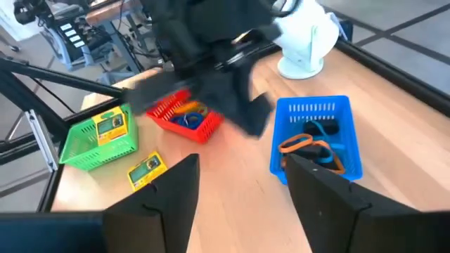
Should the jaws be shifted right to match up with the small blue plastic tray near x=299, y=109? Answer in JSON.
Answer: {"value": true}
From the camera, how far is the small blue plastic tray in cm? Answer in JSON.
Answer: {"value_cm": 40.5}
